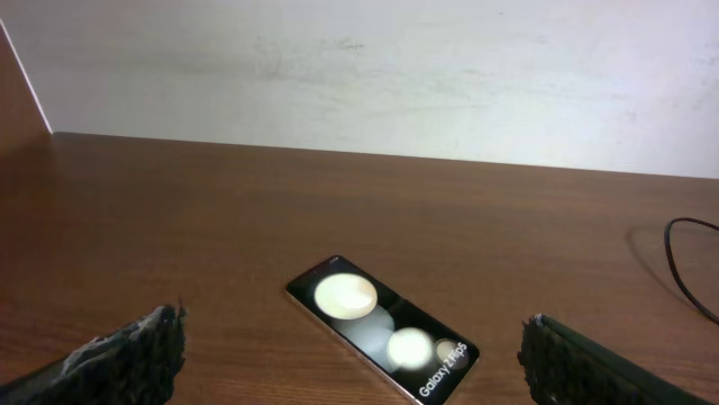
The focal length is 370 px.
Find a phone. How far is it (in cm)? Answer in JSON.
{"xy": [420, 354], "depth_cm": 28.3}
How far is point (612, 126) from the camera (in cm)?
58.0
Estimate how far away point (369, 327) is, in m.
0.304
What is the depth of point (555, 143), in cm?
60.0
